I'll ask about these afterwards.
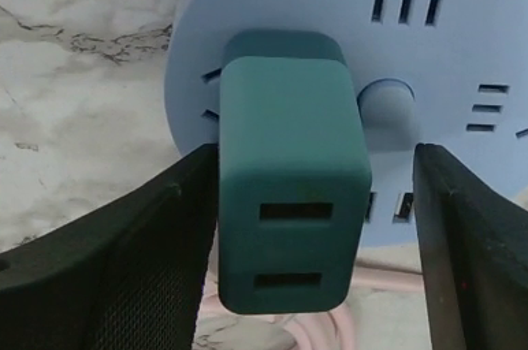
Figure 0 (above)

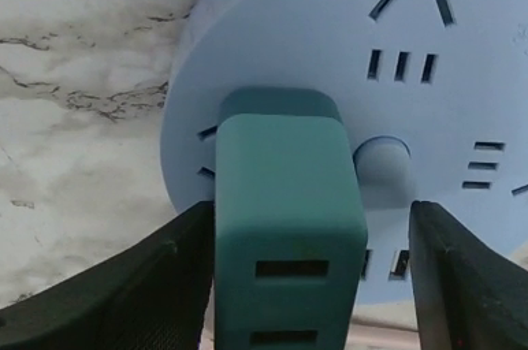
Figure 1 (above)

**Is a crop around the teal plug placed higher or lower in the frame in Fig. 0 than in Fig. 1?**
higher

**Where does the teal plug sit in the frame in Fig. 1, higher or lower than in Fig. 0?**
lower

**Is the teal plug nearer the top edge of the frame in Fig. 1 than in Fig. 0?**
no

